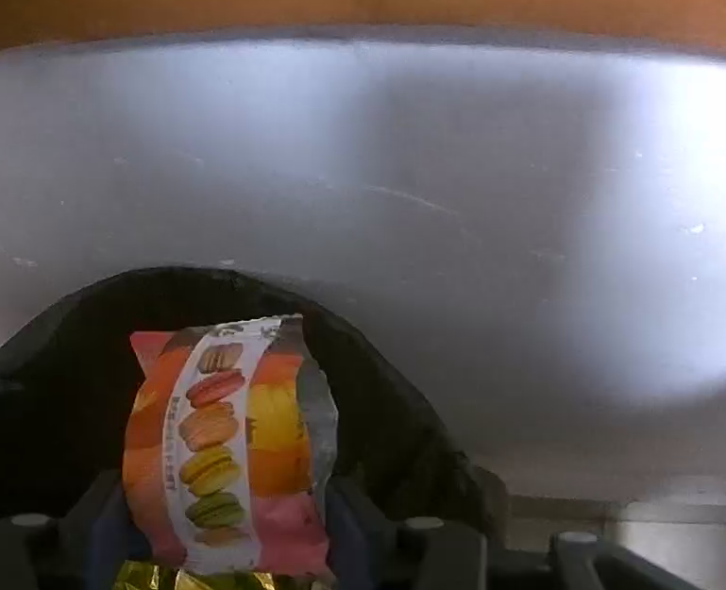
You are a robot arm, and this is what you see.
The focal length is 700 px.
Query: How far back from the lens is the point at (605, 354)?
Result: roughly 33.9cm
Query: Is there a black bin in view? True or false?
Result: true
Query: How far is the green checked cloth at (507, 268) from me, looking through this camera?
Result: not in view
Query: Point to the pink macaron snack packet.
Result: (226, 446)
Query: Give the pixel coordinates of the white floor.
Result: (518, 247)
